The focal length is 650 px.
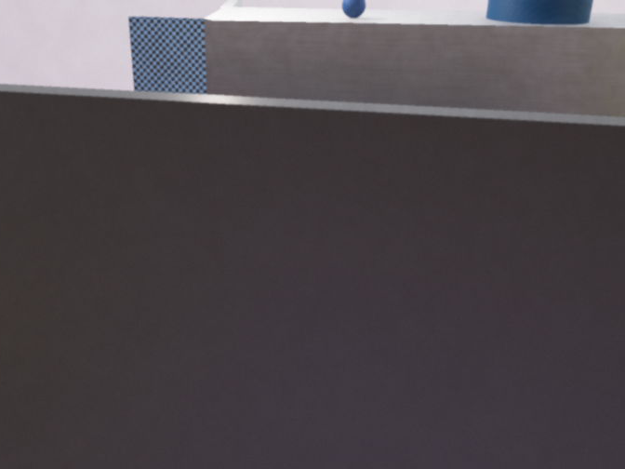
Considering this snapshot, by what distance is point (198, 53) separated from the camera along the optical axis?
1.388 metres

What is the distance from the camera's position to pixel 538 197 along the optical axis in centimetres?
34.3

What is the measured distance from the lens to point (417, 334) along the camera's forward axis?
38.6cm

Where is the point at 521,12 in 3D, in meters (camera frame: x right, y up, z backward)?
(0.213, 0.227, -0.676)

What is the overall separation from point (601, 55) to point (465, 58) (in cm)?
13.4

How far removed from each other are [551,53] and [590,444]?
415 mm

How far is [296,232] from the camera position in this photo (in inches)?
14.64

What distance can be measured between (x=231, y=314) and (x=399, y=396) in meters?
0.116

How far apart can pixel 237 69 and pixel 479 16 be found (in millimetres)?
287

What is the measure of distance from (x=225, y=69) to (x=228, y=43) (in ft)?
0.087

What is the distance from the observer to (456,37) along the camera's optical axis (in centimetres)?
66.1

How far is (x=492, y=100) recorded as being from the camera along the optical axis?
686 mm

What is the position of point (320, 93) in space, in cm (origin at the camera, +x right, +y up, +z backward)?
(0.8, 14.8, -68.5)

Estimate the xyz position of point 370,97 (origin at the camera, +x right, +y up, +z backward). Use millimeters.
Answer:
(61, 144, -686)

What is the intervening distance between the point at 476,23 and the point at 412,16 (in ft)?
0.296

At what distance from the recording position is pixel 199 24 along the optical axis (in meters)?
1.364

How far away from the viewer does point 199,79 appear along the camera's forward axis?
141.1 centimetres

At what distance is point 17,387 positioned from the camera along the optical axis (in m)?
0.451

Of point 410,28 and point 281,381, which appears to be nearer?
point 281,381
